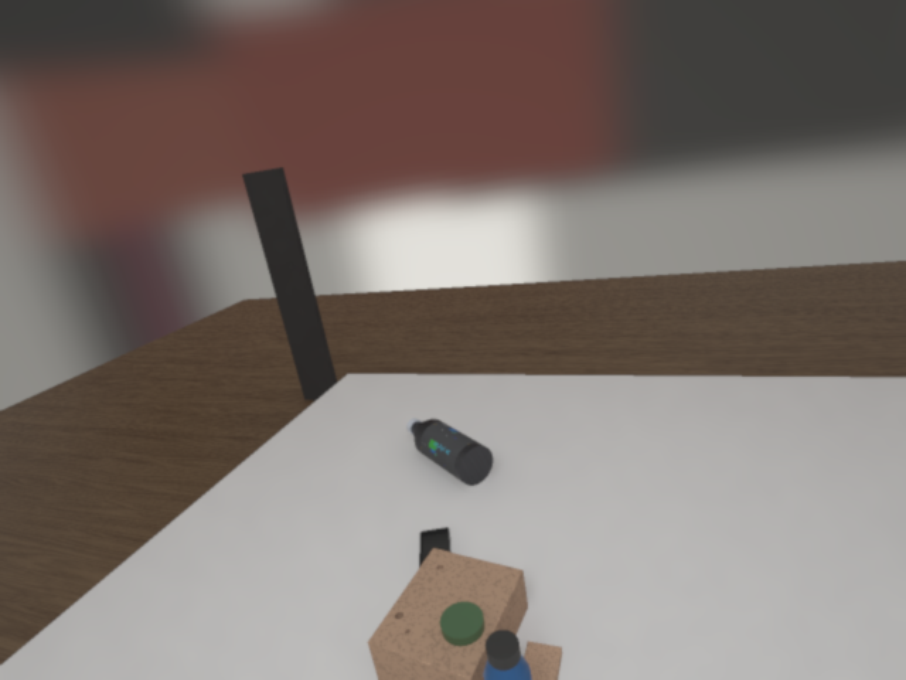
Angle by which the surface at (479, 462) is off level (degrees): 90
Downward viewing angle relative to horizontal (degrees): 20
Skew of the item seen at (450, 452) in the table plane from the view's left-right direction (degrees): 55
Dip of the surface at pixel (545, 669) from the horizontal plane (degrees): 0
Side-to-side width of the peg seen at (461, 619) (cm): 4.6
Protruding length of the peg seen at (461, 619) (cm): 1.1
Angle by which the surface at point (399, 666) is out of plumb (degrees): 0
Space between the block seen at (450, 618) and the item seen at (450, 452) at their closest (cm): 18.7
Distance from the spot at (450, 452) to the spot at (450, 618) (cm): 33.8
